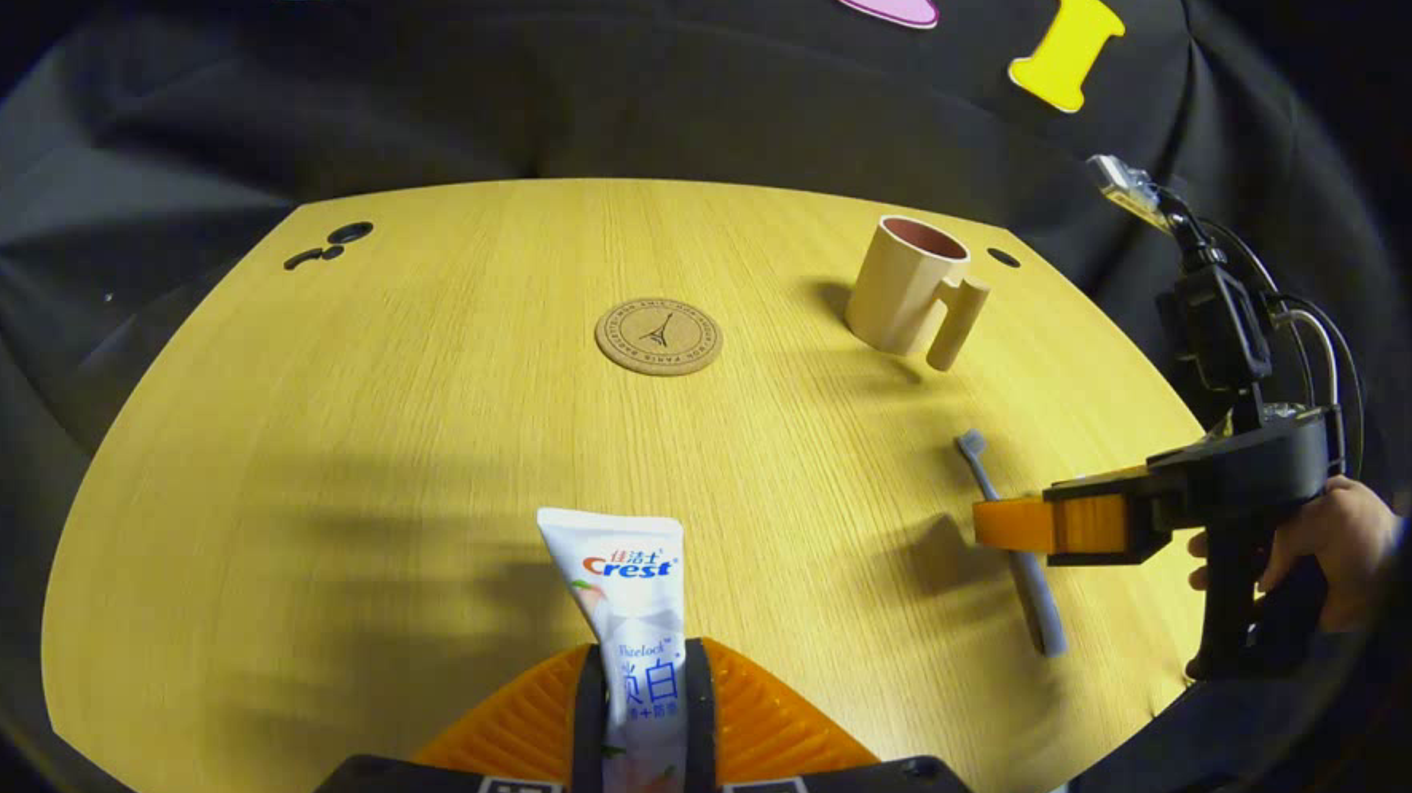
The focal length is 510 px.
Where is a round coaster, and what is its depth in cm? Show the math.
Pixel: (658, 333)
Opposite edges: (596, 337), (721, 337)
Size in pixels = 721 - 596 = 125 px
Physical size ≈ 9.2 cm
Depth = focal length * physical size / size in pixels = 510 * 9.2 / 125 = 37.5 cm
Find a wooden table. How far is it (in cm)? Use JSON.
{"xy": [351, 511], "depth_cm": 24.6}
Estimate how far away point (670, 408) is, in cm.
32.2
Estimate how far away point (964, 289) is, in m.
0.286
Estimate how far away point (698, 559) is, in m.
0.250
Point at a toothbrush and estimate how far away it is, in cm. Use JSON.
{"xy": [1041, 612], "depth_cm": 22.1}
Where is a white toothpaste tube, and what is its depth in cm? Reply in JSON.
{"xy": [630, 623], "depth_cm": 12.8}
